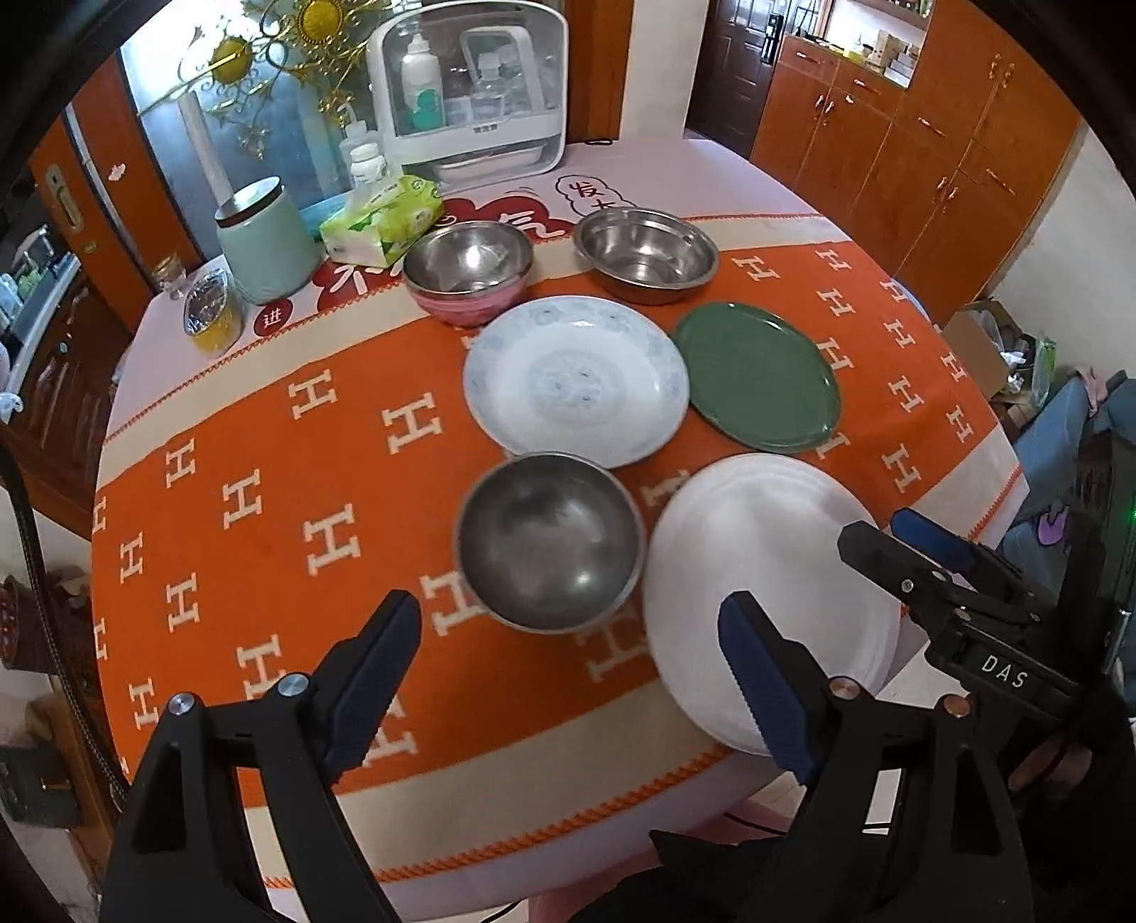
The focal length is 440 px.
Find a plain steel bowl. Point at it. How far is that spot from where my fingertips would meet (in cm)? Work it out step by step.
Where the fingertips would meet: at (564, 596), depth ~ 13.1 cm
Plain steel bowl: at (550, 541), depth ~ 27.6 cm
Ahead = object depth - fingertip depth = 27.6 - 13.1 = 14.5 cm
Right of the fingertips ~ -0.9 cm
Down from the fingertips ~ 0.3 cm
Straight-line distance = sqrt(ahead**2 + right**2 + down**2) = sqrt(14.5**2 + (-0.9)**2 + 0.3**2) = 14.5 cm
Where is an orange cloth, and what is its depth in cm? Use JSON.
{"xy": [298, 454], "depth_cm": 32.9}
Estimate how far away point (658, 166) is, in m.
0.581
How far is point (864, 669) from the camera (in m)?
0.255
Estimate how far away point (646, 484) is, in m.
0.330
